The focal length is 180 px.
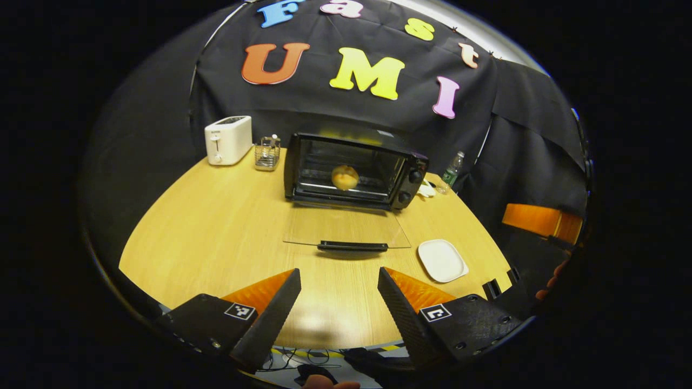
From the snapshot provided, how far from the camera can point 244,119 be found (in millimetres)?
483

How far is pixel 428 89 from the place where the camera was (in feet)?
2.026

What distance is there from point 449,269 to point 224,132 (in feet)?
2.398

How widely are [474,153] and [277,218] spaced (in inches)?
43.17

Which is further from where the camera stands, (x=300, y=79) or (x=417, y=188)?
(x=300, y=79)

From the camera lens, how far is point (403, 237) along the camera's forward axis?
14.63 inches

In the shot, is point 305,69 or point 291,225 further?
point 305,69

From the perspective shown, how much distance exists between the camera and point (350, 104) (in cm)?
65.2

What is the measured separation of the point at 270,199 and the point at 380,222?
0.903 ft

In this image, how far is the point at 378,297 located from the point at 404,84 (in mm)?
900

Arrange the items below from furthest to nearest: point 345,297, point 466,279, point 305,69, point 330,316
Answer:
point 305,69 → point 466,279 → point 345,297 → point 330,316

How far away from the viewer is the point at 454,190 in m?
0.971

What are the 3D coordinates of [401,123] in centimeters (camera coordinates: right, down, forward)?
(26.4, -40.3, 72.0)

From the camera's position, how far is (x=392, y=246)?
13.62 inches

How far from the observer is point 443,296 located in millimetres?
83

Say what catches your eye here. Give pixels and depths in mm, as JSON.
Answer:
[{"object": "light wooden table", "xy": [227, 237], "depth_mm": 271}]

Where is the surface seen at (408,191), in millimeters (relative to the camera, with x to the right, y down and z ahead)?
(149, -19, 395)

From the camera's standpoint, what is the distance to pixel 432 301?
8.1 centimetres
